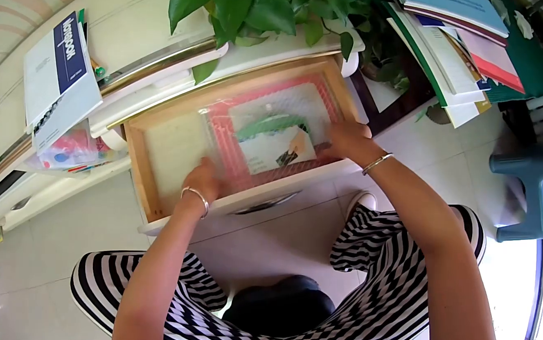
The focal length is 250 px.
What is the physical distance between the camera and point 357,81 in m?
0.625

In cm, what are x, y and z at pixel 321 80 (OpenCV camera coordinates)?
(12.2, -21.6, 57.2)

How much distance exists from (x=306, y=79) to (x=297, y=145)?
0.168m

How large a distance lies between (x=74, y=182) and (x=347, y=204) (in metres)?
0.834

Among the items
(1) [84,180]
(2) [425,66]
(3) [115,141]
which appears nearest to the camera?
(2) [425,66]

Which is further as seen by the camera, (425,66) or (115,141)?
(115,141)

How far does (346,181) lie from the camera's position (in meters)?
0.731

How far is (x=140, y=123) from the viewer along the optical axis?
0.539 metres

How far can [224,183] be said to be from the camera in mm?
515

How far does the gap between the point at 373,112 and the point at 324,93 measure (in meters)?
0.149

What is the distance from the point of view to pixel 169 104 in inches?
21.07

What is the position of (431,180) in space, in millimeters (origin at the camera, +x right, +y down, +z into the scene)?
(554, 17, 744)

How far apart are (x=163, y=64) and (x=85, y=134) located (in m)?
0.334

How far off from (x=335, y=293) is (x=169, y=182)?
0.559m

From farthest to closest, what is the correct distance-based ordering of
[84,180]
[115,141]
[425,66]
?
[84,180] → [115,141] → [425,66]

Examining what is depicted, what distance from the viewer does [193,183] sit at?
0.423 metres

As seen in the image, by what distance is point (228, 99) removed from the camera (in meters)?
0.557

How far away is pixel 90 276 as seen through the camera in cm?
27.6

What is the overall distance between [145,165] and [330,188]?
49.6 cm

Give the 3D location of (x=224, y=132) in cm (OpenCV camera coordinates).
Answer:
(-10.3, -8.5, 54.5)

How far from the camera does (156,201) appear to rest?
0.521 metres

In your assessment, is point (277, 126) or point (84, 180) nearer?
point (277, 126)
